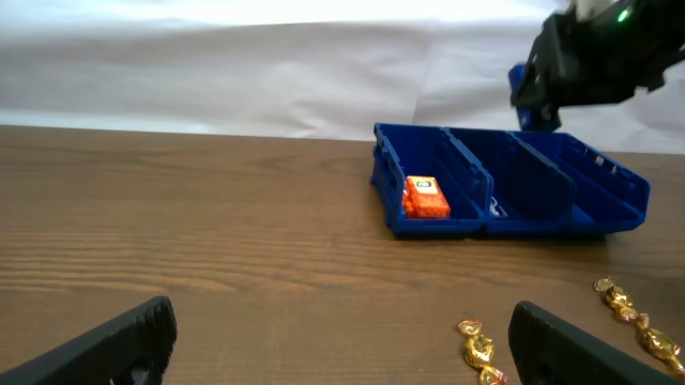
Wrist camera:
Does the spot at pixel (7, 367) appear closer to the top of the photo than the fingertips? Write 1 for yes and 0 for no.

0

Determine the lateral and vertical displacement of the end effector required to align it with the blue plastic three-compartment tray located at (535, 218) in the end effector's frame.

22.9 cm to the right and 14.5 cm down

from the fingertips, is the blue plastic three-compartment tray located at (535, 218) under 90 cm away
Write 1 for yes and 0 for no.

1

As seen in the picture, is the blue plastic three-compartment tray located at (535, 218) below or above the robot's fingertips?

above

